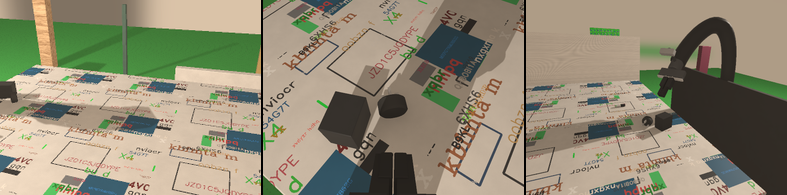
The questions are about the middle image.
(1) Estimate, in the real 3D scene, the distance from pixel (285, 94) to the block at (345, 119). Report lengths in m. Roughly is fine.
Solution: 0.15 m
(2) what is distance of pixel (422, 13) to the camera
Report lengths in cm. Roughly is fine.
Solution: 42 cm
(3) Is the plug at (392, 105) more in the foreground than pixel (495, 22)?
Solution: yes
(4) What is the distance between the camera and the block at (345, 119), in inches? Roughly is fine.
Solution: 9 in
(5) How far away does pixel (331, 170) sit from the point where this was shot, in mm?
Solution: 257 mm
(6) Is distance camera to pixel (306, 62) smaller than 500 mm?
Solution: yes
